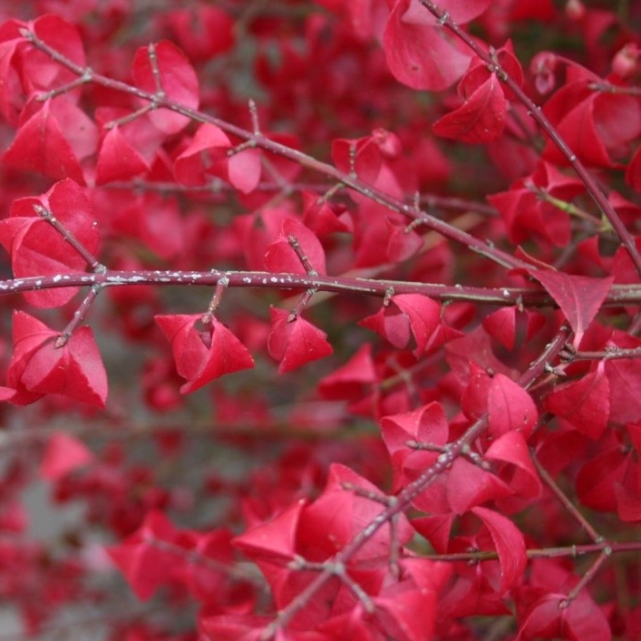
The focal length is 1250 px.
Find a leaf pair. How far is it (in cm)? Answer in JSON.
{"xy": [48, 240], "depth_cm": 43.6}
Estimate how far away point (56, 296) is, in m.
0.43
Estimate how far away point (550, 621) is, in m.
0.45
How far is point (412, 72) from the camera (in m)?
0.49
